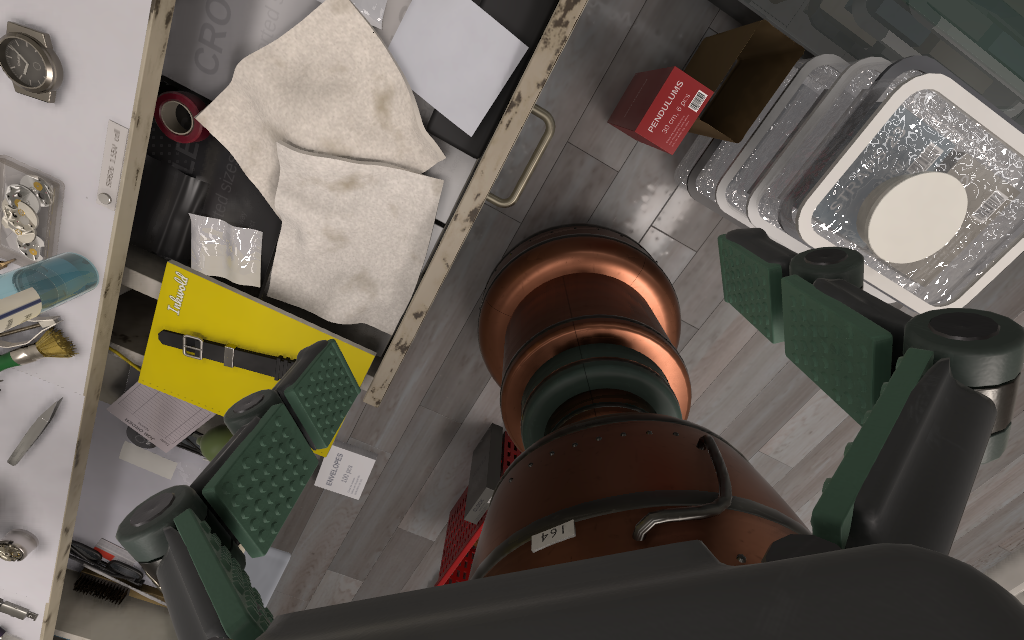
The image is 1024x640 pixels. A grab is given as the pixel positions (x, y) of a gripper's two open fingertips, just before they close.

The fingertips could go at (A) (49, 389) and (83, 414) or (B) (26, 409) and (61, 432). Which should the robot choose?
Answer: B

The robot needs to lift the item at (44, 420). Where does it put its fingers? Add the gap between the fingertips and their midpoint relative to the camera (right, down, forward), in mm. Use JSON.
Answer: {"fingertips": [[15, 418], [55, 443]], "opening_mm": 41, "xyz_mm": [-482, 113, 478]}

